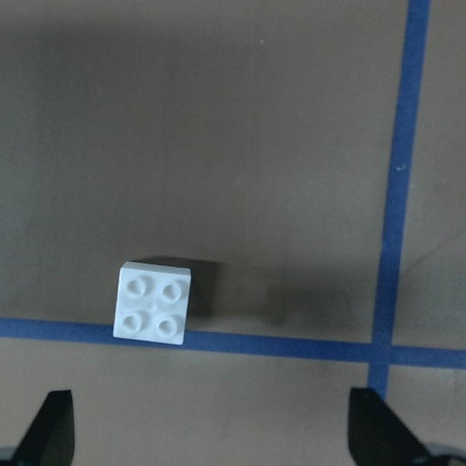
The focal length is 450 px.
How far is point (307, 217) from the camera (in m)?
0.213
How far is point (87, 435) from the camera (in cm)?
22.7
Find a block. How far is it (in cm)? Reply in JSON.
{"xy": [152, 291], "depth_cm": 20.1}
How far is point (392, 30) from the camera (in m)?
0.204
